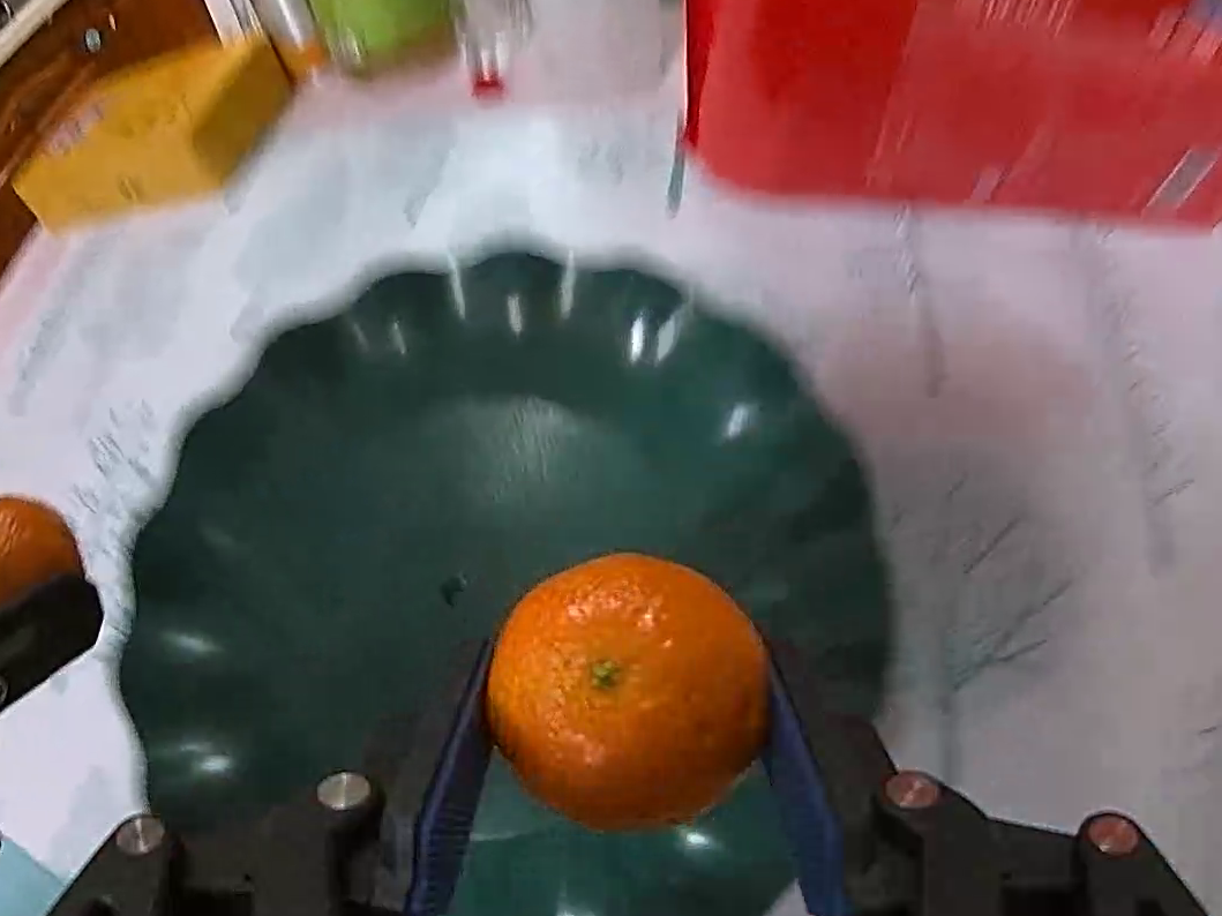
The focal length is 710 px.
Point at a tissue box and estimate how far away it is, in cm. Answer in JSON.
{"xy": [170, 128], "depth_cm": 28.4}
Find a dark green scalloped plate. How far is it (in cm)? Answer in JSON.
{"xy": [478, 430], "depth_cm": 22.9}
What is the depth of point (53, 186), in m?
0.306
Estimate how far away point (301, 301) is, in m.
0.274
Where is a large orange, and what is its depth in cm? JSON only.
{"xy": [624, 680], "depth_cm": 9.9}
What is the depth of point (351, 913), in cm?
6.1
